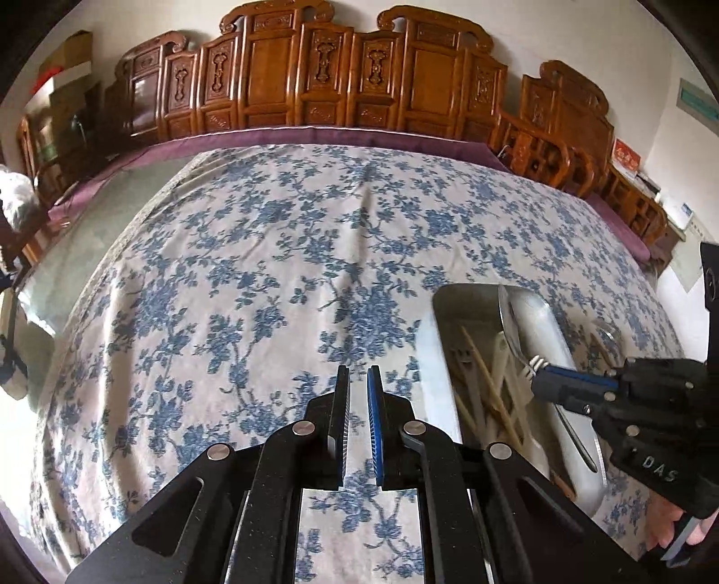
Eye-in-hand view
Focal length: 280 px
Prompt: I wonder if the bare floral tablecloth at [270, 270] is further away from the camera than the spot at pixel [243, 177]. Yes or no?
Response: No.

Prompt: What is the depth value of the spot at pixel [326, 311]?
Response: Approx. 25.1 centimeters.

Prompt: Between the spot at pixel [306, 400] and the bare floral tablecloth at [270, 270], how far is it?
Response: Approx. 14.4 centimeters.

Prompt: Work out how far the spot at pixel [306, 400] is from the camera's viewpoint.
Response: Approx. 19.9 centimeters.

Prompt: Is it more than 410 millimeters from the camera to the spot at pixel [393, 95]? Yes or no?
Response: Yes.

